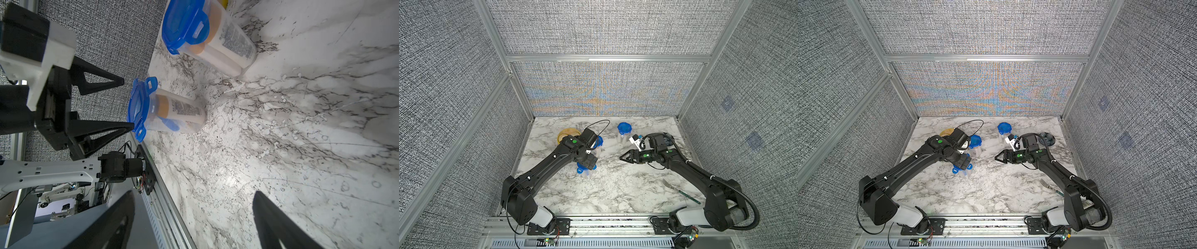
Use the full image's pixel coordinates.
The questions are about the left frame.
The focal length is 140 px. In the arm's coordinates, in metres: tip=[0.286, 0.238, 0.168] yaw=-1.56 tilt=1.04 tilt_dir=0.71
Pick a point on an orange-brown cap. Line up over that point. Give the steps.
Orange-brown cap: at (163, 105)
Going straight down, the gripper lands at: (277, 180)
Gap right in the image ≈ -0.123 m
Gap up in the image ≈ 0.108 m
Image right, in the arm's axes = (cos(yaw), sin(yaw)) = (cos(-1.56), sin(-1.56)) = (0.011, -1.000)
Image up, in the arm's axes = (-sin(yaw), cos(yaw)) = (1.000, 0.011)
Move = gap right * image right + gap up * image up = -0.123 * (0.011, -1.000) + 0.108 * (1.000, 0.011) = (0.107, 0.124) m
Goal = tip + move = (0.286, 0.238) + (0.107, 0.124) = (0.393, 0.362) m
Distance to move = sqrt(0.107^2 + 0.124^2) = 0.164 m
Lined up already (within 0.02 m)? 0.164 >= 0.02, so no
